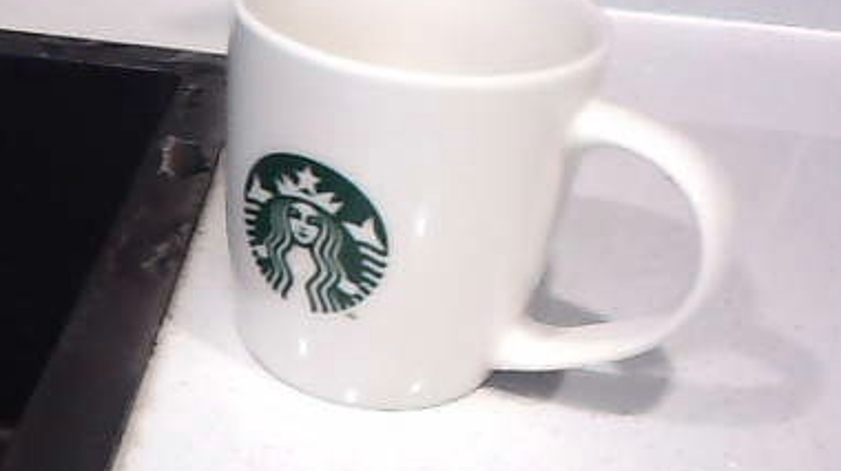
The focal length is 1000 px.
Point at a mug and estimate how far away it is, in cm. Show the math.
Location: (412, 109)
Edge pixels: (226, 176), (720, 176)
Size in pixels = 720 - 226 = 494 px
Real size ≈ 10.8 cm
Distance = focal length * real size / size in pixels = 1000 * 10.8 / 494 = 21.9 cm
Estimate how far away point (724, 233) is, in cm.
21.2
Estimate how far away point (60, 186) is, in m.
0.44
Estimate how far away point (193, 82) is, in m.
0.40
